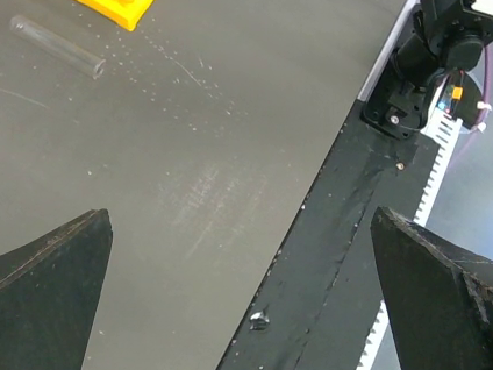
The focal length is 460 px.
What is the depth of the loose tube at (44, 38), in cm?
46.4
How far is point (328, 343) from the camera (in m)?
0.422
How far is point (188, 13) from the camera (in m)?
0.510
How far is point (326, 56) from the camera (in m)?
0.536
